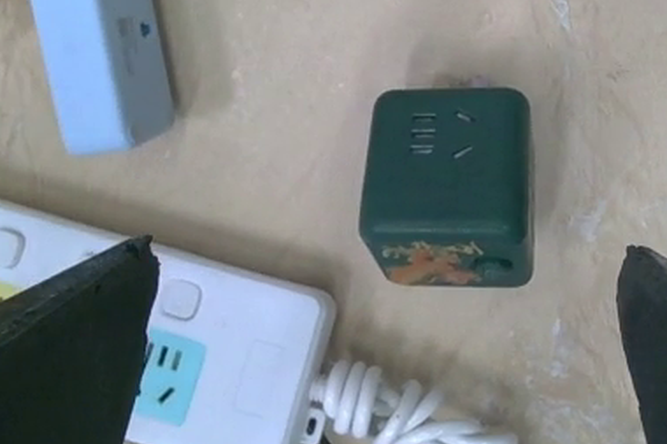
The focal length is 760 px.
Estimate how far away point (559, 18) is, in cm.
29.6
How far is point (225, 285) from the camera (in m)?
0.316
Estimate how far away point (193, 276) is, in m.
0.317
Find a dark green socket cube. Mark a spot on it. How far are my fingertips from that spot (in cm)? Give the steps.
Where the fingertips would meet: pixel (387, 257), depth ≈ 14.8 cm
Dark green socket cube: pixel (450, 195), depth ≈ 24.8 cm
Forward = object depth − fingertip depth = 24.8 − 14.8 = 10.0 cm
Right of the fingertips ≈ 1.5 cm
Down from the fingertips ≈ -0.4 cm
Total distance = √(forward² + right² + down²) = √(10.0² + 1.5² + (-0.4)²) = 10.1 cm
